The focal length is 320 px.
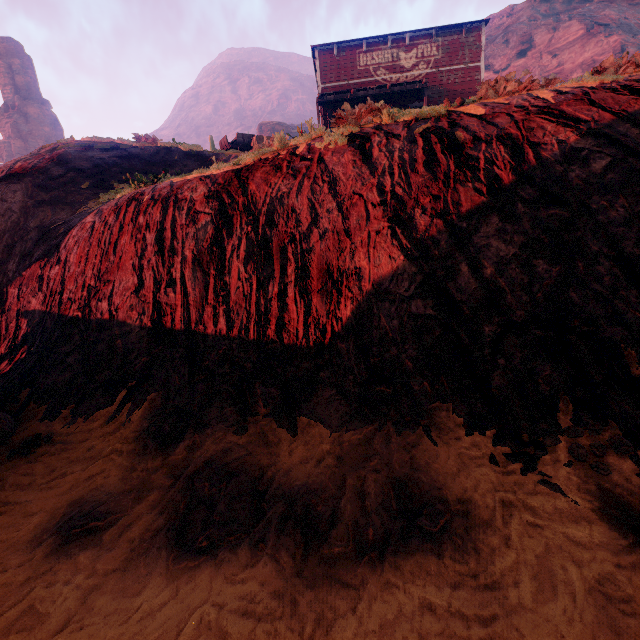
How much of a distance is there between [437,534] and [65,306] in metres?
8.55

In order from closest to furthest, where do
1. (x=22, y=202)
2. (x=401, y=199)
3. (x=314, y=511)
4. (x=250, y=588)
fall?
(x=250, y=588) → (x=314, y=511) → (x=401, y=199) → (x=22, y=202)

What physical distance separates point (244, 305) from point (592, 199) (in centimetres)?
573

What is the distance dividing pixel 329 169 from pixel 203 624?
21.3 feet

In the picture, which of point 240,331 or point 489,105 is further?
point 489,105

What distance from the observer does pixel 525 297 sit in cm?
451

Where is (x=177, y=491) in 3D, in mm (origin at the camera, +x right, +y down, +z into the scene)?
(-1659, 1996, 3725)

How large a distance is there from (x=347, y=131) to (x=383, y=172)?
201 cm

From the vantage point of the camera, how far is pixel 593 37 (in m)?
36.3

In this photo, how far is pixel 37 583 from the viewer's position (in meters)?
2.82

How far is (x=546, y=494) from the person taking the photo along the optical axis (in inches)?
121

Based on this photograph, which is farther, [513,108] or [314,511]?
[513,108]

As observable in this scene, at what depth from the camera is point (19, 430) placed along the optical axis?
210 inches

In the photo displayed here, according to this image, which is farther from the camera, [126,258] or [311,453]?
[126,258]

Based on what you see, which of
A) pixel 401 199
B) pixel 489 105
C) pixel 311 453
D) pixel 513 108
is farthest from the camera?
pixel 489 105

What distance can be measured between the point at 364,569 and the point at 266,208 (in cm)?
552

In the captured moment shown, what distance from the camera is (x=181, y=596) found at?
8.51 feet

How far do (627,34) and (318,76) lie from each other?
131ft

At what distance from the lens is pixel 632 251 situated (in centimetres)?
433

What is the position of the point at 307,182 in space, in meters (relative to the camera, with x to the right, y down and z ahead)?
(-0.24, -2.61, 6.07)

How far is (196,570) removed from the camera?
2.80 metres

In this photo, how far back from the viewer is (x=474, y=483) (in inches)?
130

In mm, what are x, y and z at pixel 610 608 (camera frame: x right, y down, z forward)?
(2043, 2029, 2250)
